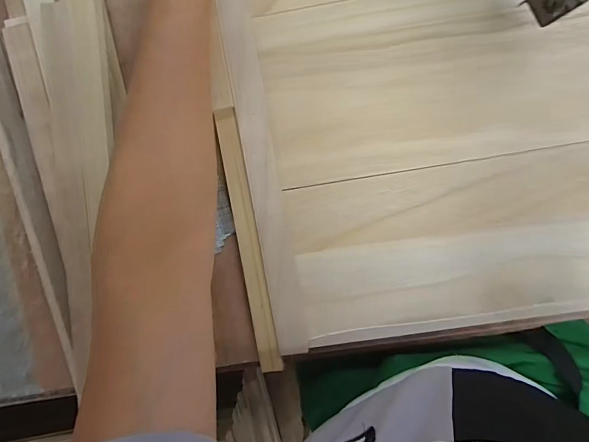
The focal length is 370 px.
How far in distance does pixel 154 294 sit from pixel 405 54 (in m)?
0.269

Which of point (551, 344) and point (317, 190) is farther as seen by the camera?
point (551, 344)

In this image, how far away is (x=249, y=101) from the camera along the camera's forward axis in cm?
31.3

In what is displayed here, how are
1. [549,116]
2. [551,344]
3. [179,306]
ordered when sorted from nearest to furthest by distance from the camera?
[179,306] < [549,116] < [551,344]

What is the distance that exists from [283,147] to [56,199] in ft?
0.671

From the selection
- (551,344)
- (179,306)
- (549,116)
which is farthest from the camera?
(551,344)

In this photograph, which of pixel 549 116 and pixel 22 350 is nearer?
pixel 549 116

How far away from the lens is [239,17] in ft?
0.991

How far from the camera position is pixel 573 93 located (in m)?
0.291

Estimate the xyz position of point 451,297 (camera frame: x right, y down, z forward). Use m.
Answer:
(0.145, 0.070, 0.335)

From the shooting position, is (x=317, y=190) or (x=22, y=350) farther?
(x=22, y=350)

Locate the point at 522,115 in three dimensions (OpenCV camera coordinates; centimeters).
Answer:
(19.4, -9.0, 29.6)

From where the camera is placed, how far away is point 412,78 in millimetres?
304

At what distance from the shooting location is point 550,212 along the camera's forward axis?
0.315 meters

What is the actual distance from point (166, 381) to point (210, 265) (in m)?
0.076

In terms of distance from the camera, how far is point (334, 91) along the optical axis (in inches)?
12.43

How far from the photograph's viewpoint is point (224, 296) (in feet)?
1.196

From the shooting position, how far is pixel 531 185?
0.311 meters

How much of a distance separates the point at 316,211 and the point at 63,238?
0.751 ft

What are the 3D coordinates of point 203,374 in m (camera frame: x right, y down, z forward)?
(-0.053, 0.090, 0.227)

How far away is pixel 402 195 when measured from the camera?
0.325 m

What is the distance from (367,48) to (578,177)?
0.716ft

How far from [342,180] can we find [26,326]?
35.2cm
